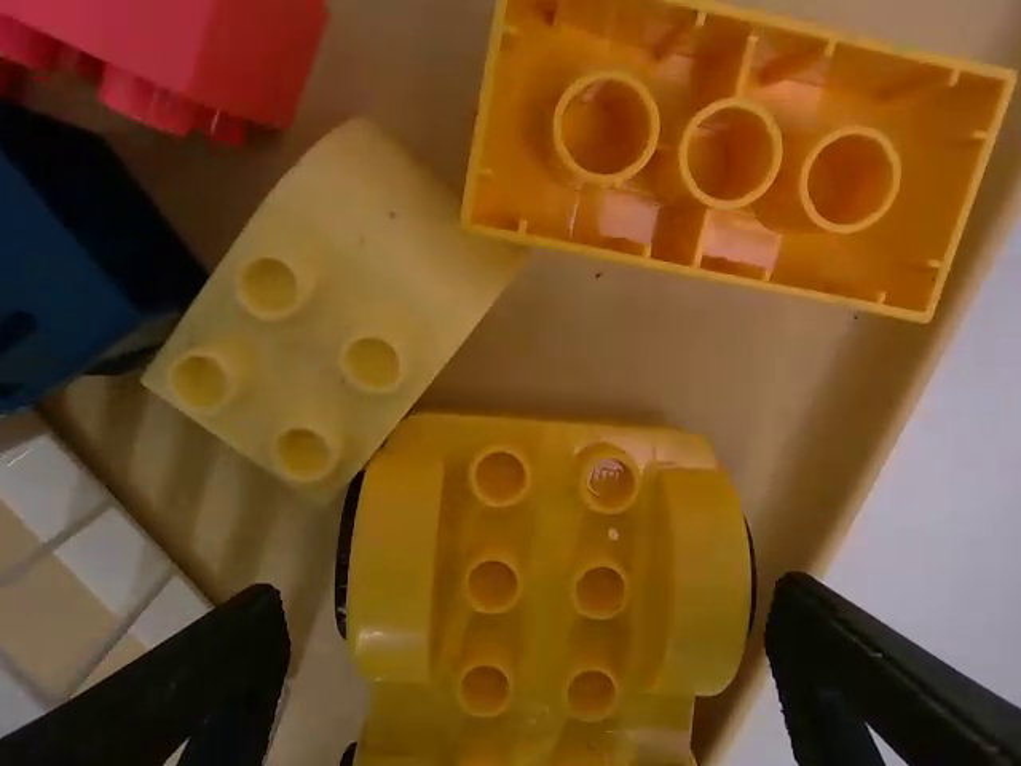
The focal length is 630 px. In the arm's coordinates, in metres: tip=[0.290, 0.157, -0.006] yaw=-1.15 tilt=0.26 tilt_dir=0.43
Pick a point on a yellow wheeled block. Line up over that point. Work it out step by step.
Yellow wheeled block: pixel (543, 544)
Going straight down, the gripper lands at: (527, 615)
Error right in the image ≈ 0.002 m
Error up in the image ≈ 0.012 m
Image right, in the arm's axes = (cos(yaw), sin(yaw)) = (cos(-1.15), sin(-1.15)) = (0.408, -0.913)
Image up, in the arm's axes = (-sin(yaw), cos(yaw)) = (0.913, 0.408)
Move = error right × image right + error up × image up = 0.002 × (0.408, -0.913) + 0.012 × (0.913, 0.408) = (0.012, 0.003) m
New position = tip + move = (0.290, 0.157) + (0.012, 0.003) = (0.302, 0.160) m
Length of the move = √(0.012² + 0.003²) = 0.012 m
Lined up before moving (within 0.02 m)? 0.012 < 0.02, so yes
